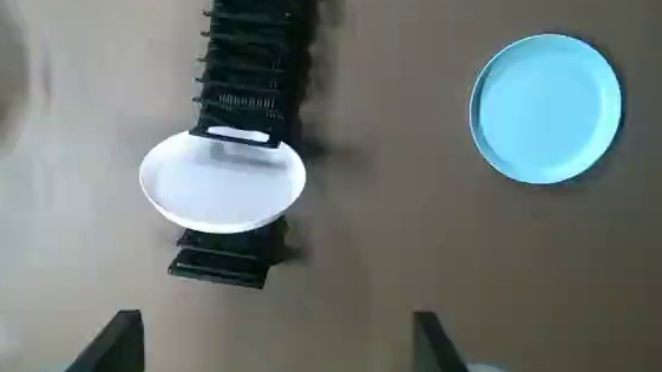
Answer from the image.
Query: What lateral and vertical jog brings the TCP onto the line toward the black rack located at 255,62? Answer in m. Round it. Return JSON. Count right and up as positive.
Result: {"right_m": -0.05, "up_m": 0.12}
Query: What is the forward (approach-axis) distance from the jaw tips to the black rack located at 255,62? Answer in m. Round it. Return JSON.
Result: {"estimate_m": 0.42}
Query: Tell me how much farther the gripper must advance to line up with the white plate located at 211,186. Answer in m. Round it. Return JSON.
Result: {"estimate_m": 0.37}
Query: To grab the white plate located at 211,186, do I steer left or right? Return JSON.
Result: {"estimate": "left"}
